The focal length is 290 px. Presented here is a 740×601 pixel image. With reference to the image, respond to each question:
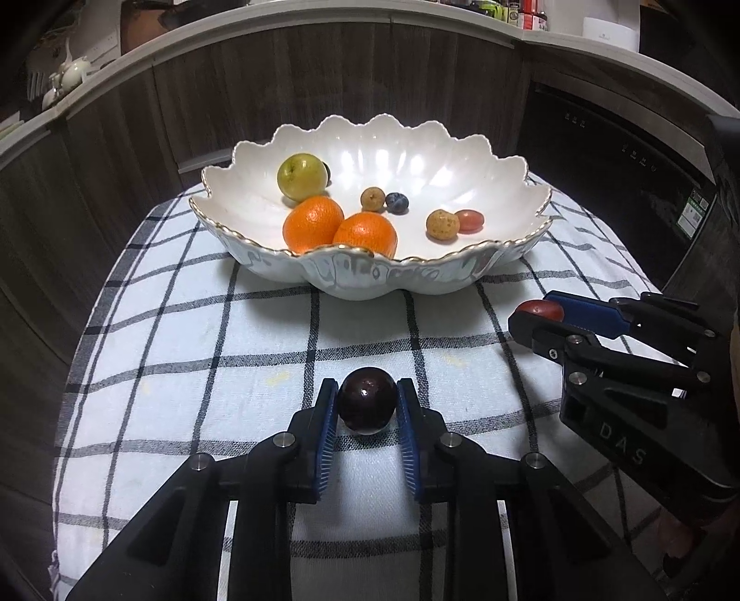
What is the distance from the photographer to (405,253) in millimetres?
208

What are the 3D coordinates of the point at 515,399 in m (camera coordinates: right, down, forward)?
(0.084, 0.048, 0.141)

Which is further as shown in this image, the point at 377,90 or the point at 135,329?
the point at 377,90

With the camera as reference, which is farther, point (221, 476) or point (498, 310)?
point (498, 310)

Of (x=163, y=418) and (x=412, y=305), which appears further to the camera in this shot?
(x=412, y=305)

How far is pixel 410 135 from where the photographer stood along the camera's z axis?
0.938 ft

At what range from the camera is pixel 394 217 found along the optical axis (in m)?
0.240

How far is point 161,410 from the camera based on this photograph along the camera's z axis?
0.130m

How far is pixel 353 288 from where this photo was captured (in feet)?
0.451

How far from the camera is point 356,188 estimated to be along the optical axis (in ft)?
0.921

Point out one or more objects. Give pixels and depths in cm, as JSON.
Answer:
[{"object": "dark plum", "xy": [368, 405], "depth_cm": 10.5}, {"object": "bowl", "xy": [463, 153], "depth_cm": 26.0}, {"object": "checked cloth", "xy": [185, 370], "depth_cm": 14.9}]

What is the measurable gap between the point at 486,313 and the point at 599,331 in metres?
0.080

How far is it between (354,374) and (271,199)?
211 mm

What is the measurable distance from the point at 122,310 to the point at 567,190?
856 mm

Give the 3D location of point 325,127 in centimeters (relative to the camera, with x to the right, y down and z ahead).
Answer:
(-4.9, -22.1, 28.0)

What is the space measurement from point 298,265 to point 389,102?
688mm

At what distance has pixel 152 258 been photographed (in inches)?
8.48

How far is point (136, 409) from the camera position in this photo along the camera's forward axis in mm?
127
